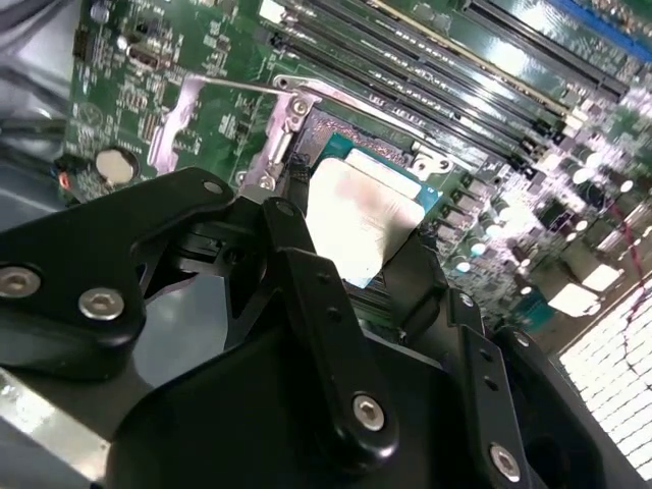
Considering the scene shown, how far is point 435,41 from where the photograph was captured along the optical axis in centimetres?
18.4

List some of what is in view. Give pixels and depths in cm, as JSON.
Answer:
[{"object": "cpu", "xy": [362, 220], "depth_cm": 14.7}, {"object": "green motherboard", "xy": [133, 92], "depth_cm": 20.2}]

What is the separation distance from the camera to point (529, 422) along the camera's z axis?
0.314ft

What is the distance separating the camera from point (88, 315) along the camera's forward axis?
0.058 meters

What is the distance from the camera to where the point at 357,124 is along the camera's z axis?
0.670 ft

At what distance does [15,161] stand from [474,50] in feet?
0.866

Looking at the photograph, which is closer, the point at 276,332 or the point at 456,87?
the point at 276,332

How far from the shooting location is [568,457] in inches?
3.30

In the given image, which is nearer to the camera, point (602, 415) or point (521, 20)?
point (521, 20)

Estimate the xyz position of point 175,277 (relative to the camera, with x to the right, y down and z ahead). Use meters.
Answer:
(-0.037, 0.009, 0.101)

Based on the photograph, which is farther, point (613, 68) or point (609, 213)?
point (609, 213)

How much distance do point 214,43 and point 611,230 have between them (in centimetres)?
22.9

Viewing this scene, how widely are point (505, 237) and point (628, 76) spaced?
9.8 centimetres

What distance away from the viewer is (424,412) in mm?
76

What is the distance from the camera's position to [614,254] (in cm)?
22.5

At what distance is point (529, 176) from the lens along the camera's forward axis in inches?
7.92

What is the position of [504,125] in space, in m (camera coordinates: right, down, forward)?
(0.091, -0.059, 0.202)

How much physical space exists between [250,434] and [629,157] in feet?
0.794
